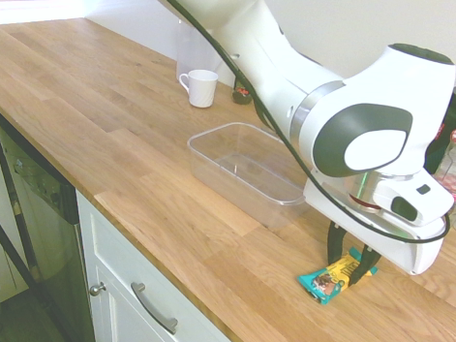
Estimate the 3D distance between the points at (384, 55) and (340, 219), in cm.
23.5
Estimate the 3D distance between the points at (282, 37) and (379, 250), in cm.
30.1
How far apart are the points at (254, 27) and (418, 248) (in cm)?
31.6
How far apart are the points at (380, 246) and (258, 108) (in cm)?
24.4
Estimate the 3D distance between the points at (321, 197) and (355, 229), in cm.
6.8
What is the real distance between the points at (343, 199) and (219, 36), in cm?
29.1
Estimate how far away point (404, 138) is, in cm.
37.8
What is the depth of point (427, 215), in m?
0.418
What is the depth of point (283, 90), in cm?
42.9
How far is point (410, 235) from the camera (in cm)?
45.2
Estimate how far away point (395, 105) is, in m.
0.371
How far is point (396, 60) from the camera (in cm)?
37.5
